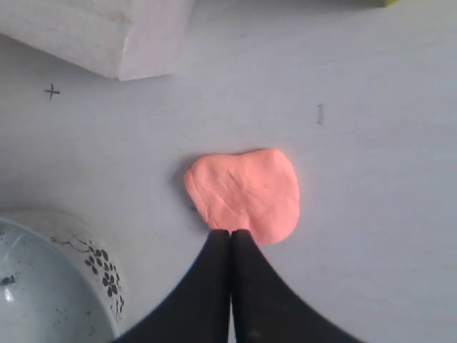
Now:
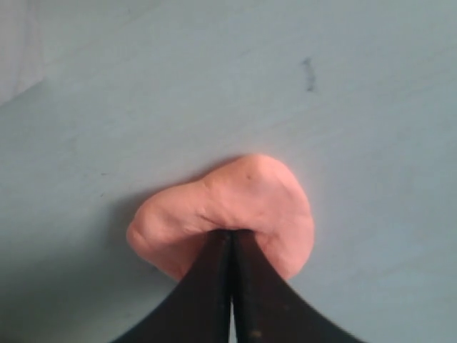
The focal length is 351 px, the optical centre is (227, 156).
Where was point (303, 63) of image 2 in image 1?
[318, 106]
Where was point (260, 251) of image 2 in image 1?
on the gripper
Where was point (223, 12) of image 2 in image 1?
[279, 64]
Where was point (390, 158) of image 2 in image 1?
[362, 185]
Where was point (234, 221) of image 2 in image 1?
[249, 186]
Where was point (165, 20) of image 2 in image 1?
[247, 60]
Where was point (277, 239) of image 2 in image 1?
[272, 210]
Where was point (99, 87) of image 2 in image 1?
[201, 85]
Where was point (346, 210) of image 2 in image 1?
[324, 213]
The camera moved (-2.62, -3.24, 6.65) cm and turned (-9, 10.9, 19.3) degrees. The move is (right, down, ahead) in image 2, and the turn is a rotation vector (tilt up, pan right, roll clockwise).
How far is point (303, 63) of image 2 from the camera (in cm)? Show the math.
Match in image 1: (318, 106)
Lens distortion: small
With the camera's turn undone = (318, 106) rotated by (9, -10.9, -19.3) degrees = (222, 34)
Shift in x = 222 - 303 = -81 px
Pixels from centre = 222 - 227 = -5 px
Depth = (focal length · move right - pixels from centre · move ahead) / shift = (351 · (-2.62) - (-5) · 6.65) / (-81) = (-919.62 - (-33.25)) / (-81) = -886.37 / (-81) = 10.9 cm
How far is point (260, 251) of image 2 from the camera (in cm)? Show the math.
Match in image 1: it moves with the camera, so can't triangulate
Estimated depth ≈ 9.9 cm
